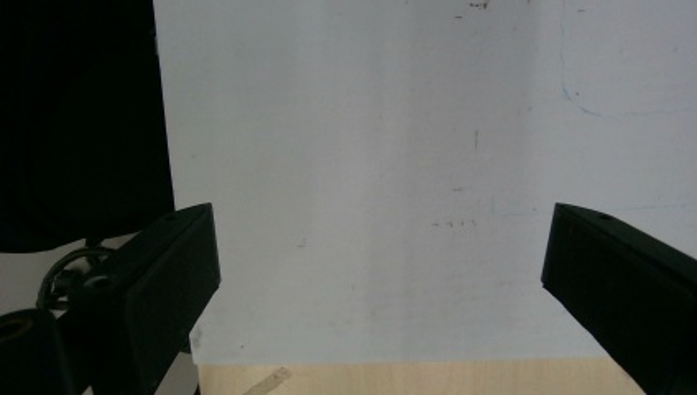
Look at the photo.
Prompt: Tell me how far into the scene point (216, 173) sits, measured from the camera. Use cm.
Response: 28.0 cm

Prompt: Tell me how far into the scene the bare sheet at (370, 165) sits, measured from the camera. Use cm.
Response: 27.6 cm

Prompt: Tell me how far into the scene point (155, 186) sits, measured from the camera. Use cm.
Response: 41.6 cm

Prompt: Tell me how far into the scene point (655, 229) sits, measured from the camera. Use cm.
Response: 27.6 cm

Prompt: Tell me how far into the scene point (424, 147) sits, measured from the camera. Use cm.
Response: 27.2 cm

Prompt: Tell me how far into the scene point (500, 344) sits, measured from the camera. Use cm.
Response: 29.3 cm

